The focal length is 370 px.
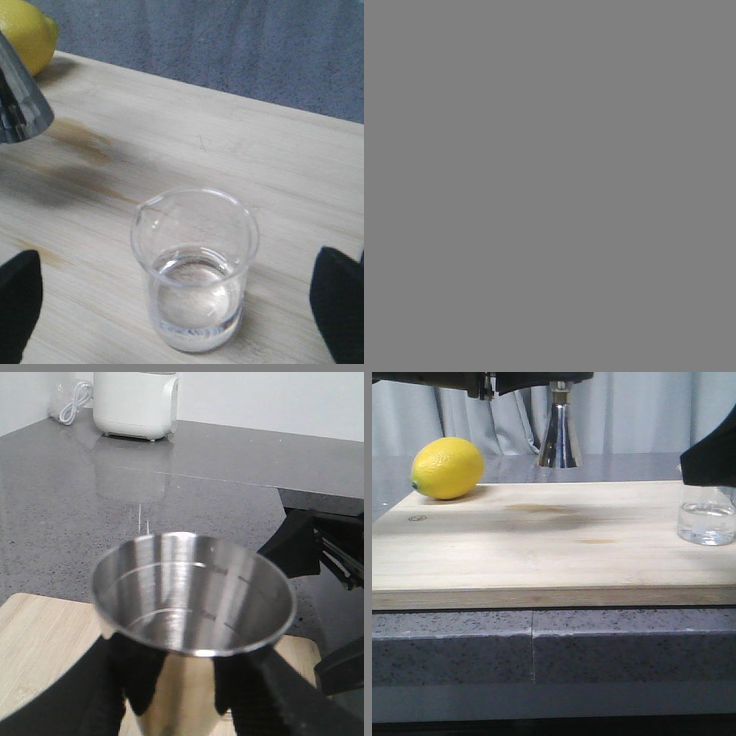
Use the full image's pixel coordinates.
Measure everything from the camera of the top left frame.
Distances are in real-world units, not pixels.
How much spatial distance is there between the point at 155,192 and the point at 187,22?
1.102 ft

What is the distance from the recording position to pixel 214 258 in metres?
0.193

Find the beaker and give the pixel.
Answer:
[195,274]

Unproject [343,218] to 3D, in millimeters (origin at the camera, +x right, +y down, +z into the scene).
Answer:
(99, 22, 229)

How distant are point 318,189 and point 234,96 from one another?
0.408 feet

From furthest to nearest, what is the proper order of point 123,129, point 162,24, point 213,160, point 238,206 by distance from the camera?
point 162,24
point 123,129
point 213,160
point 238,206

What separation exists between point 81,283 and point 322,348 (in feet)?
0.403

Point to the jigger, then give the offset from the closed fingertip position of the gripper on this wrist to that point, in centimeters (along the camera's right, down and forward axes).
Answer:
(7, 99), offset (-8.8, -7.0, 6.8)

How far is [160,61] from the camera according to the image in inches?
16.61

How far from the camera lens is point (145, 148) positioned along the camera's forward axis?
281mm

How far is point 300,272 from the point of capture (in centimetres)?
20.2

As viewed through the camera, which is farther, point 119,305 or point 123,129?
point 123,129

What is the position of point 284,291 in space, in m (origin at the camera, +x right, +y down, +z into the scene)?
(0.053, 0.057, 0.194)

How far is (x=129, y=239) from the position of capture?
221mm

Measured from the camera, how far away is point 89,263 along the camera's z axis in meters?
0.209

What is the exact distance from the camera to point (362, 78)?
0.387 metres

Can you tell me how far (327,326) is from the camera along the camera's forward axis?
0.108 meters

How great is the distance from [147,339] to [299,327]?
0.073 m

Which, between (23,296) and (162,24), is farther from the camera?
(162,24)
